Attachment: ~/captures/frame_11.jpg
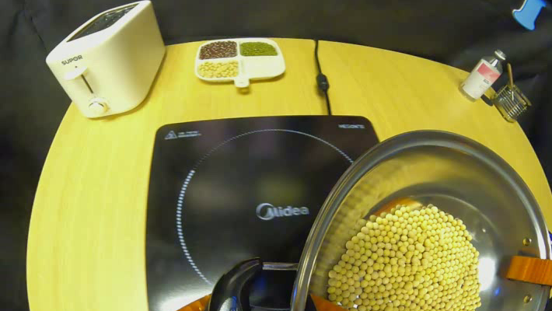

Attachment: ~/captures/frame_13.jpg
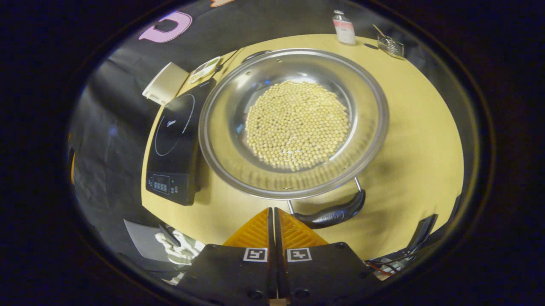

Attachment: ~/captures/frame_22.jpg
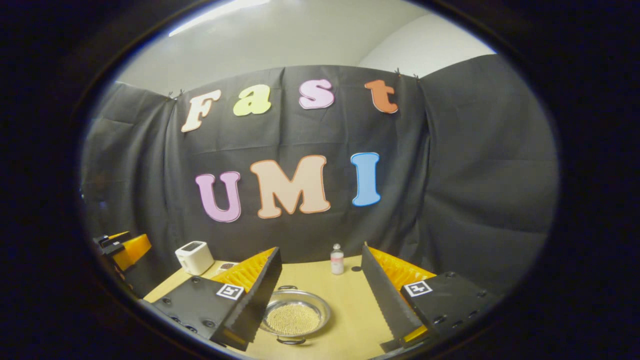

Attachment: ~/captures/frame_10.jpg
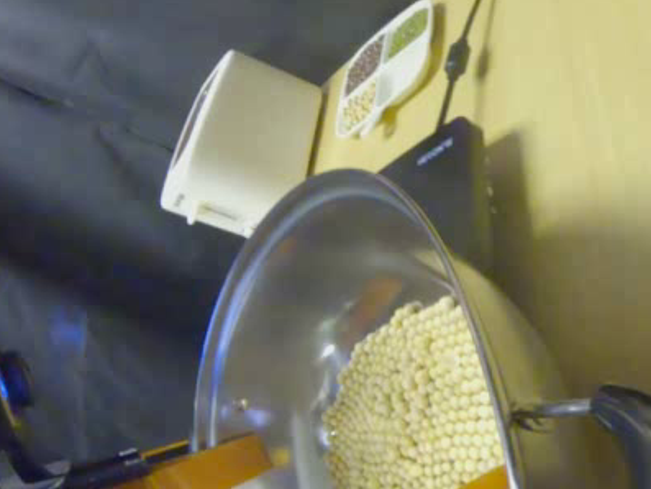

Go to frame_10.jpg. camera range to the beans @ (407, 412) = 243 mm
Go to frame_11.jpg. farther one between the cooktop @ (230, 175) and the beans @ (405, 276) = the cooktop
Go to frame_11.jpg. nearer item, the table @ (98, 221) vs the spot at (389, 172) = the spot at (389, 172)
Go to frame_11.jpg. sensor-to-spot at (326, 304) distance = 108 mm
